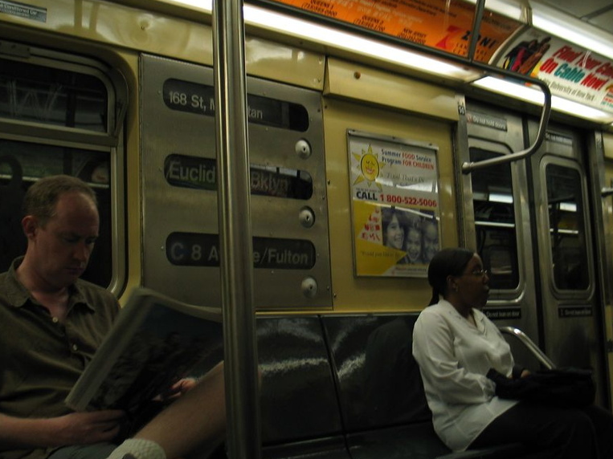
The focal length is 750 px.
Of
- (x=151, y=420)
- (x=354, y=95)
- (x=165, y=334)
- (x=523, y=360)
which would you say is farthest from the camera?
(x=523, y=360)

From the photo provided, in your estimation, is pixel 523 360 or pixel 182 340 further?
pixel 523 360

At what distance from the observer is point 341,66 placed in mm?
3779

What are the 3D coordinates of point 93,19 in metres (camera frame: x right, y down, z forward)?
(-0.82, -0.81, 2.86)

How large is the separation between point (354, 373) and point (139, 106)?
1.50 m

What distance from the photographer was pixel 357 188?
380cm

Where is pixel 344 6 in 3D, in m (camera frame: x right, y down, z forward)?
(0.19, -1.11, 3.68)

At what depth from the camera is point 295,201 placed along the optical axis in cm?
349

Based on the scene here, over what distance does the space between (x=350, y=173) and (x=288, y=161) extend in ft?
1.35

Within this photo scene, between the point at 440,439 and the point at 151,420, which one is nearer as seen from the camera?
the point at 151,420

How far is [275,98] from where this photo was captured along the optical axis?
3.49 m

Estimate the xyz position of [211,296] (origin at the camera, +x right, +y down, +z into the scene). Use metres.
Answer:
(-0.39, 0.28, 3.07)

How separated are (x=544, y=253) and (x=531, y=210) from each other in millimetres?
293

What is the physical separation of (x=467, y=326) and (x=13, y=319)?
2084 millimetres

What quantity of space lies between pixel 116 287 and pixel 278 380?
0.77 metres

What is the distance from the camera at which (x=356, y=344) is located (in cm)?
343

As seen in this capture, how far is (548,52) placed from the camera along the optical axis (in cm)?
469

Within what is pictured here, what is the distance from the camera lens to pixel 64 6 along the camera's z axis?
278cm

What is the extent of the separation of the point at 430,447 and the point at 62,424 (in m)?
1.89

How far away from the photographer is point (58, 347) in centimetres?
216

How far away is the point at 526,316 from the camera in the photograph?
15.5 ft

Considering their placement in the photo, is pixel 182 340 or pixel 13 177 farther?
pixel 13 177

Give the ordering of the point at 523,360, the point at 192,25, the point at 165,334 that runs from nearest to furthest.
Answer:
the point at 165,334 < the point at 192,25 < the point at 523,360
